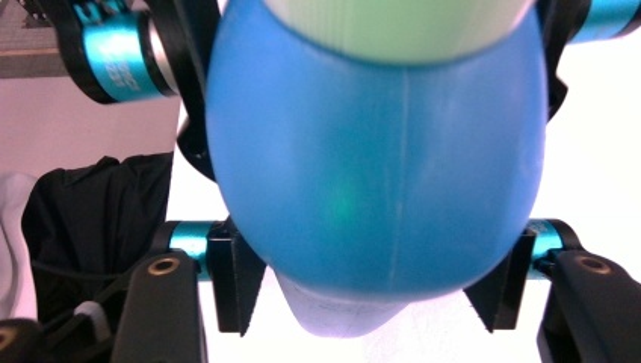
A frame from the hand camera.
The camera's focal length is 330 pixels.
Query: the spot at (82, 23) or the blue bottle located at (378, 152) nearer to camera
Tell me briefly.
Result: It looks like the blue bottle located at (378, 152) is nearer.
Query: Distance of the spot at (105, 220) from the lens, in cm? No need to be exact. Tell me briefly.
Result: It's 37 centimetres away.
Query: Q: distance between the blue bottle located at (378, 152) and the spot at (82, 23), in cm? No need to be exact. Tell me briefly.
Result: About 6 centimetres.
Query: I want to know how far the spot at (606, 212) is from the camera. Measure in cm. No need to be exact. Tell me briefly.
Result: It's roughly 25 centimetres from the lens.
